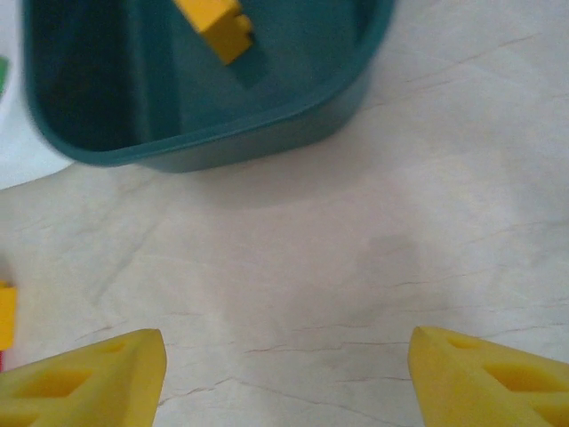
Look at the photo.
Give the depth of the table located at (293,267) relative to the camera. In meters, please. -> Estimated at 0.179 m.
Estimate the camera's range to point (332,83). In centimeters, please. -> Approximately 11.6 cm.
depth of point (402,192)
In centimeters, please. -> Approximately 16.9 cm.
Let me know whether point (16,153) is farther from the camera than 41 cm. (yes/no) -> No.
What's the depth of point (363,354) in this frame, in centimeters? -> Close to 16.4 cm.
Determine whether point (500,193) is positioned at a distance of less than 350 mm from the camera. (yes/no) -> Yes.
